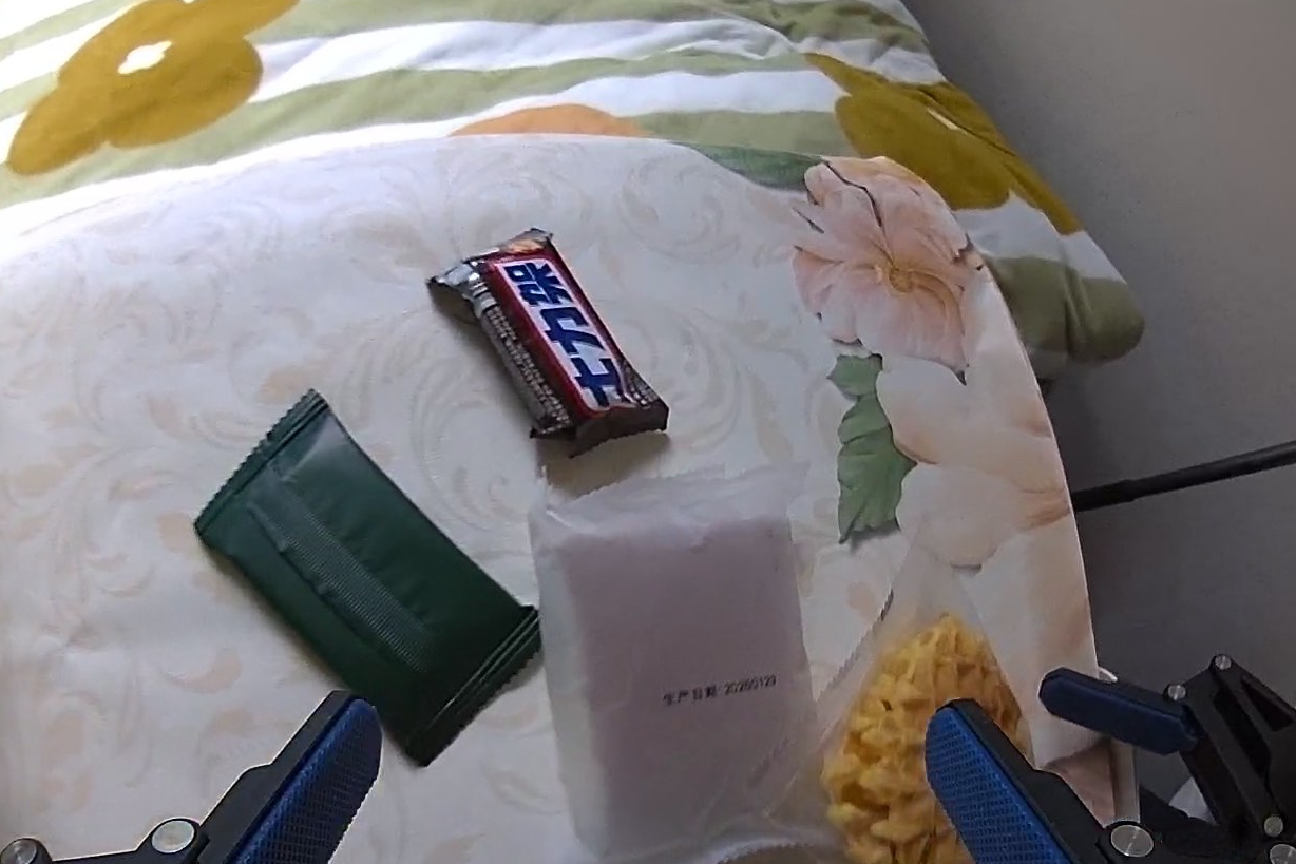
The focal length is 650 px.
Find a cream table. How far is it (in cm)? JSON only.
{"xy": [129, 378], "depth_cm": 15.1}
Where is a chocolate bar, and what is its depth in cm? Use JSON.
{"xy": [556, 341], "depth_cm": 17.0}
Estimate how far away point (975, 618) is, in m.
0.200
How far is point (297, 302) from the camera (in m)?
0.171
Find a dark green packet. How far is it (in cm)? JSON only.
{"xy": [366, 573], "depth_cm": 15.6}
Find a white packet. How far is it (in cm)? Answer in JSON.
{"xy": [683, 631], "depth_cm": 14.6}
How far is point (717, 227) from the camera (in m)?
0.214
